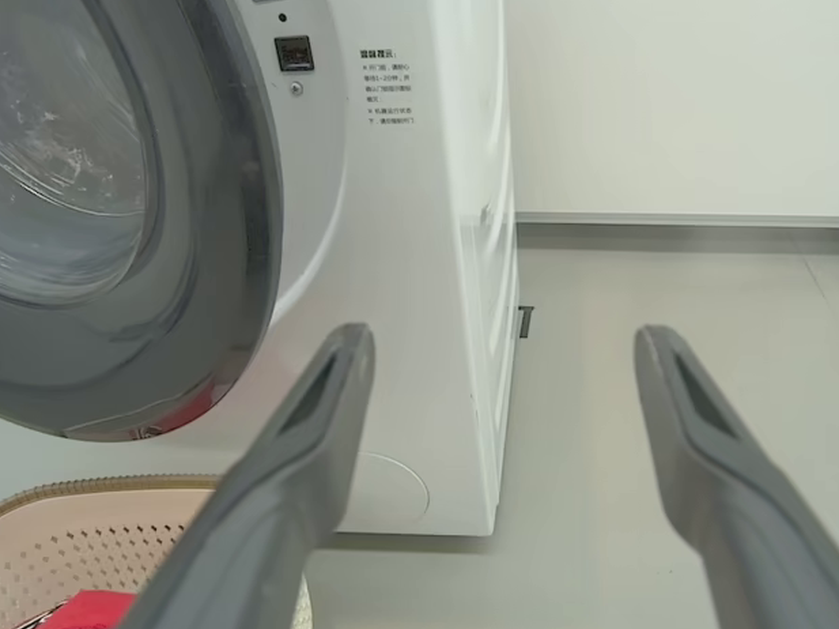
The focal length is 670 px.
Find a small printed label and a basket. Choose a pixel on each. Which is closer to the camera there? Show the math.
Small printed label: pixel (389, 91), depth ≈ 39.0 cm
Basket: pixel (80, 534), depth ≈ 55.0 cm
Comparison: 39.0 < 55.0
Closer to the camera: small printed label
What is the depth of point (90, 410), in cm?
46.3
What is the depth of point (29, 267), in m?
0.494
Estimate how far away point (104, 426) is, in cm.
46.5
